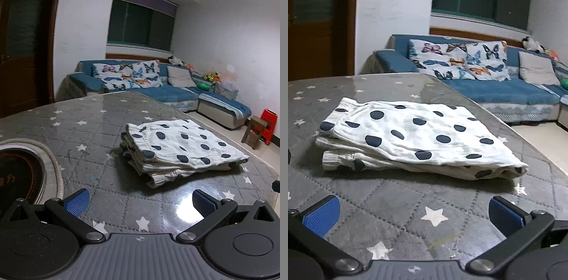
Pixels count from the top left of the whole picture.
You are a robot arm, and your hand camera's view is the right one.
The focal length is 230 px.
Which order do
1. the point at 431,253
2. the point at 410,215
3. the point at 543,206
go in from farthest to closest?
the point at 543,206
the point at 410,215
the point at 431,253

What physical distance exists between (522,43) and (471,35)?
0.829m

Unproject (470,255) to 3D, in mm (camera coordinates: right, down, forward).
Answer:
(45, 119, 213)

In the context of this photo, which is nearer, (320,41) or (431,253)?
(431,253)

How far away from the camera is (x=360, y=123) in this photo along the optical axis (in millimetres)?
354

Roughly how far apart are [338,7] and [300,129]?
226.8 centimetres

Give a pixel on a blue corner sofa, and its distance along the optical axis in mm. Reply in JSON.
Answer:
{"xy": [507, 88], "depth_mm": 2150}

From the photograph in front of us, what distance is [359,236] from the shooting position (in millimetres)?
215

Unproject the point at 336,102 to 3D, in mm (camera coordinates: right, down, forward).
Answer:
(-217, -90, 511)

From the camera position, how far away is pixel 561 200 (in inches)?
11.90

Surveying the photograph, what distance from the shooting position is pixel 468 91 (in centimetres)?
186.1

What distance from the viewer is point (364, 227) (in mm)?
225

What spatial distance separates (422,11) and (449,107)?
2.129 metres

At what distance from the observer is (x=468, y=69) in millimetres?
2266

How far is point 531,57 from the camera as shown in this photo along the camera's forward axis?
2.647 meters

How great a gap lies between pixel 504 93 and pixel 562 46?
1.867 metres

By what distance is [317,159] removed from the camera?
1.075 feet
